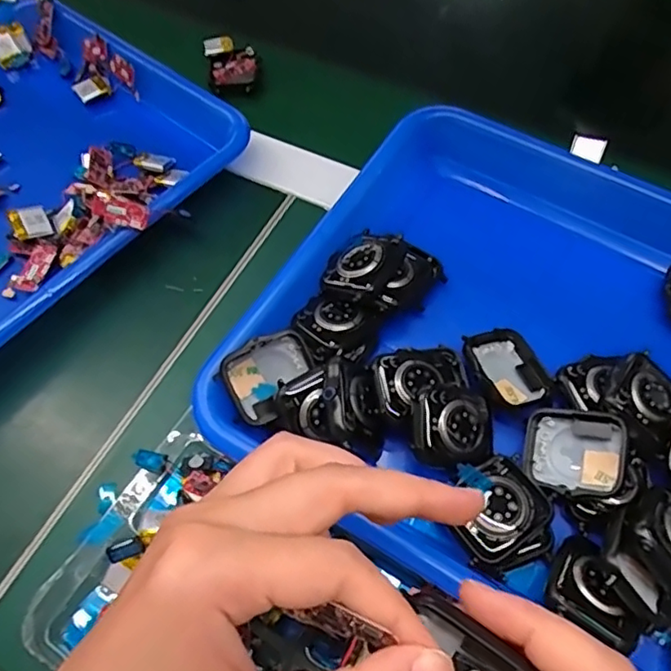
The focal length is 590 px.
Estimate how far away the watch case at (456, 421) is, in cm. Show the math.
Edge pixels: (451, 384), (451, 468)
Actual size ≈ 3.7 cm
Apparent size = 468 - 384 = 84 px
Distance = focal length × actual size / apparent size = 590 × 3.7 / 84 = 26.0 cm
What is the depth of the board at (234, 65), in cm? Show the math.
Edge pixels: (219, 35), (218, 95)
Actual size ≈ 4.4 cm
Apparent size = √((219 - 218)² + (95 - 35)²) = 60 px
Distance = focal length × actual size / apparent size = 590 × 4.4 / 60 = 43.3 cm
